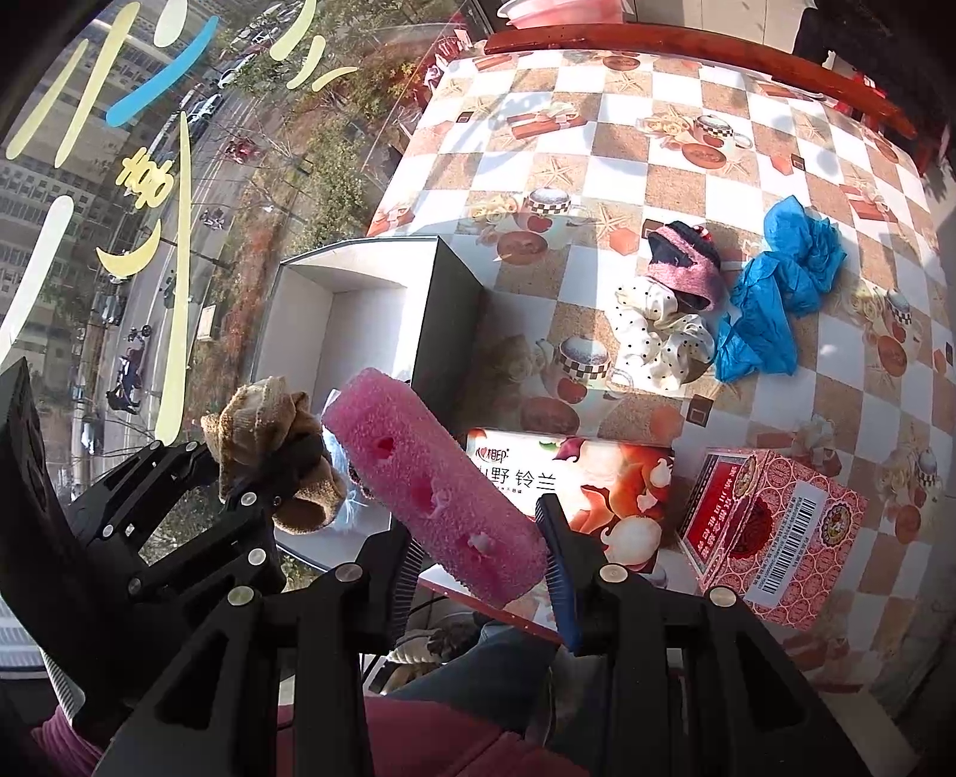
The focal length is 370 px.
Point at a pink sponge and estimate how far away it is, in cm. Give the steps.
Location: (434, 488)
Endpoints: (400, 521), (469, 458)
Apparent span = sqrt((469 - 400)**2 + (521 - 458)**2) = 93 px
Actual span ~ 2.6 cm
Depth = focal length * actual span / apparent span = 370 * 2.6 / 93 = 10.3 cm
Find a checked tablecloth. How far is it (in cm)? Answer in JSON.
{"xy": [688, 150], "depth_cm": 28.5}
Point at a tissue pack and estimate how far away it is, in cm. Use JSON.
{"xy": [604, 496], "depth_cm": 23.3}
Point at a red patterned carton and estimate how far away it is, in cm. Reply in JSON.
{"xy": [777, 532], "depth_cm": 12.3}
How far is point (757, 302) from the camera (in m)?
0.244
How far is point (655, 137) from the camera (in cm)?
29.9
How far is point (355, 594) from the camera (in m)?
0.073
